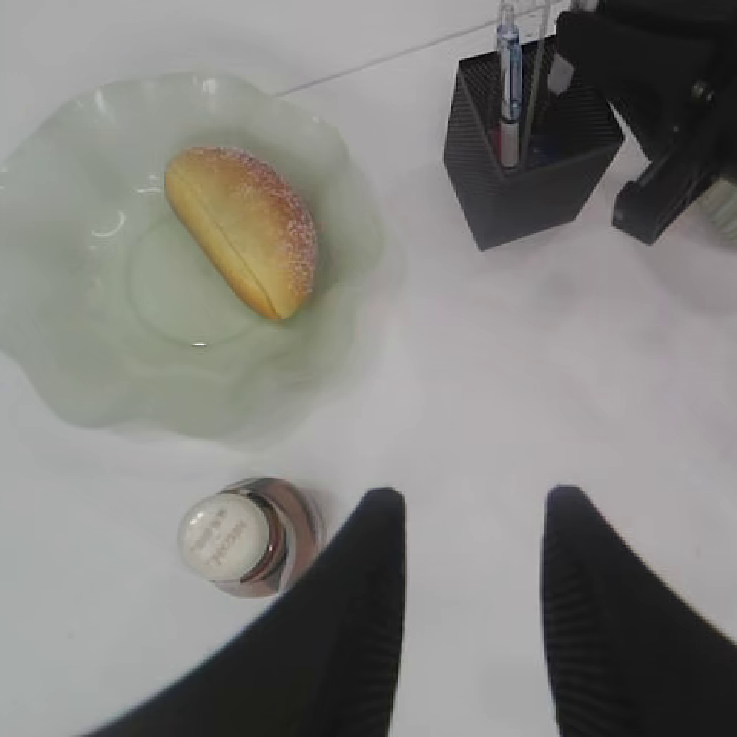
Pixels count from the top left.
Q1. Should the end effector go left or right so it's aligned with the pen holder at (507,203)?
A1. Easy: right.

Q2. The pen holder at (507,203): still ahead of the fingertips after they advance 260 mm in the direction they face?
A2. Yes

